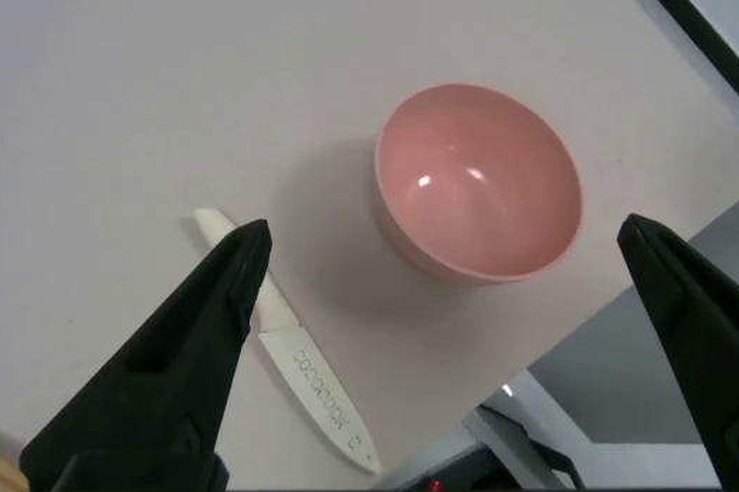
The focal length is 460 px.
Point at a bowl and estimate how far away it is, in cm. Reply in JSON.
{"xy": [477, 179], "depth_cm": 38.4}
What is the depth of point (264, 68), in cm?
39.7
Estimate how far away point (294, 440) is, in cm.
29.3
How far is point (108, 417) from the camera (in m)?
0.070
